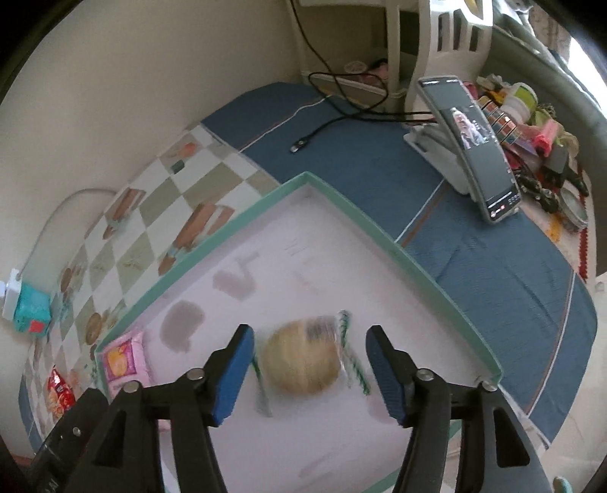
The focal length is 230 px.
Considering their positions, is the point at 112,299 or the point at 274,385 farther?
the point at 112,299

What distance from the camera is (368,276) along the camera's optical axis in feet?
0.582

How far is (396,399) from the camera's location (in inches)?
2.66

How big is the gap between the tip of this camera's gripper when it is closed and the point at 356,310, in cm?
5.3

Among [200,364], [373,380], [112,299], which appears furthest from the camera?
[112,299]

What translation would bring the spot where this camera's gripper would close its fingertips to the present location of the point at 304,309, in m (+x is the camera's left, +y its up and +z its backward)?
(0.004, 0.004, -0.047)

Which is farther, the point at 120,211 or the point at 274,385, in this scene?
the point at 120,211

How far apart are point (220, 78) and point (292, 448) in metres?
0.521

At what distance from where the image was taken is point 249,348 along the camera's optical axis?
0.104 m

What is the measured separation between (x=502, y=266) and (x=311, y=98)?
0.352 m

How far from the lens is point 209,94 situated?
0.309 metres

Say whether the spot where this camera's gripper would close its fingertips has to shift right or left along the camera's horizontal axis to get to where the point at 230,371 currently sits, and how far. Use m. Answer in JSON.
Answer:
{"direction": "left", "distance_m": 0.030}

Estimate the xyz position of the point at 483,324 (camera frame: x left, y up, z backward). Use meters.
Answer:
(-0.148, -0.048, -0.150)

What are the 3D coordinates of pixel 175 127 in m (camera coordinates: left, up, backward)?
(0.235, 0.247, -0.311)

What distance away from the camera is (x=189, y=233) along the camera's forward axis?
0.225 m

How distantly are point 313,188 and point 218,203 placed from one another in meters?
0.107

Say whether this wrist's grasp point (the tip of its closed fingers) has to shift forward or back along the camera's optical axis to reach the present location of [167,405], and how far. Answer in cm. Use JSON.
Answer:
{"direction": "back", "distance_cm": 7.0}

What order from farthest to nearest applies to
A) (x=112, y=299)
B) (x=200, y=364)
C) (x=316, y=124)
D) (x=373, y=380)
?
(x=316, y=124)
(x=112, y=299)
(x=200, y=364)
(x=373, y=380)

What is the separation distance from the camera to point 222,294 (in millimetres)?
191

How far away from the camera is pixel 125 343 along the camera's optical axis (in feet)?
0.505

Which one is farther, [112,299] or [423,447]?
[112,299]

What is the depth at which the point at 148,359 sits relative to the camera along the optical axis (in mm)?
175

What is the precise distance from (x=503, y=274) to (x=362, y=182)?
0.549 ft

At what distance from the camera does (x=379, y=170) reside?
0.733ft

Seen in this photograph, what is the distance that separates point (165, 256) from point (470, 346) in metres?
0.295

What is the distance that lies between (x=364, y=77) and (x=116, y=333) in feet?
1.789

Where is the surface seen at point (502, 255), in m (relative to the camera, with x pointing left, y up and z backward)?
(-0.190, 0.011, -0.168)
